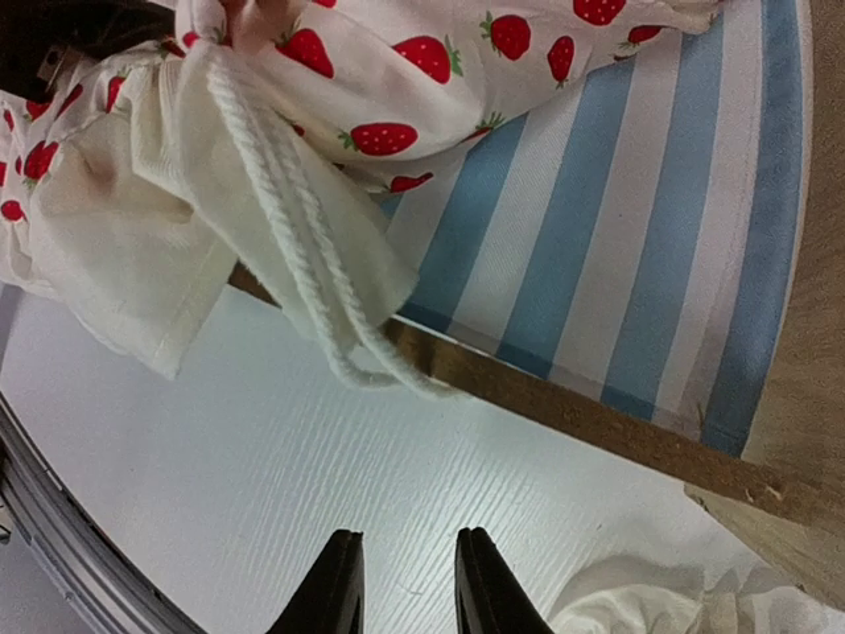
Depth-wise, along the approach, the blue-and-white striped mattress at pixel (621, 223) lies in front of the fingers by 9 centimetres.
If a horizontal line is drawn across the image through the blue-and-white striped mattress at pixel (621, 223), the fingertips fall below it.
